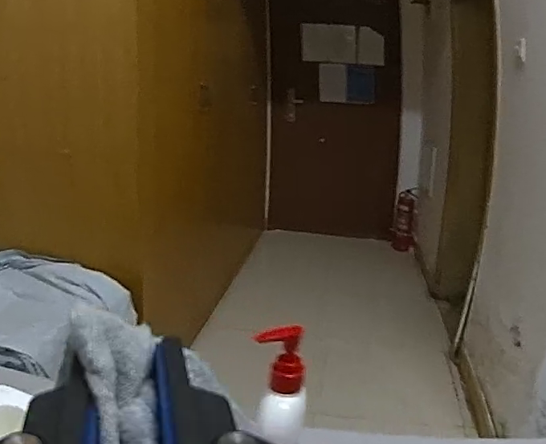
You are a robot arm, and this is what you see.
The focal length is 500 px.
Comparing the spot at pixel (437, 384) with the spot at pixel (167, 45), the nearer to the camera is the spot at pixel (167, 45).
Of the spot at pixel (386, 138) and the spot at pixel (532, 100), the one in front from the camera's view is the spot at pixel (532, 100).
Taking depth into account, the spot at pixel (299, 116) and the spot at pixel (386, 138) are 70 cm apart.
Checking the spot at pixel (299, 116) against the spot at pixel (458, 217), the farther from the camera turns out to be the spot at pixel (299, 116).
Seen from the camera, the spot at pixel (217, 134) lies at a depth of 232 cm.
